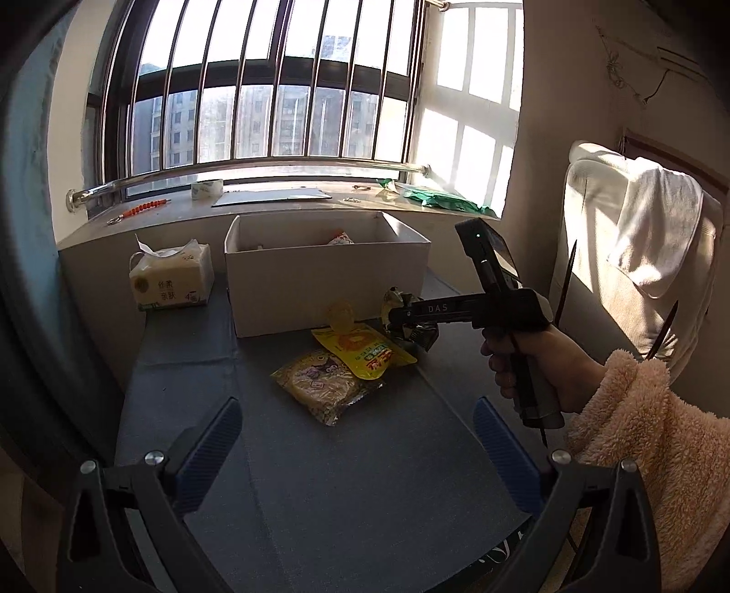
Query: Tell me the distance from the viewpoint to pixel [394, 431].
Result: 25.8 cm
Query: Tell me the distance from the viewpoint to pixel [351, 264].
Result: 35.8 cm
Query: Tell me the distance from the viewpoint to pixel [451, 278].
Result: 77.7 cm
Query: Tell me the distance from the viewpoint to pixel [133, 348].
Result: 49.9 cm
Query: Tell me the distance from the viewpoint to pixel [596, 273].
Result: 56.0 cm
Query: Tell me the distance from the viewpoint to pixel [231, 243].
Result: 36.6 cm
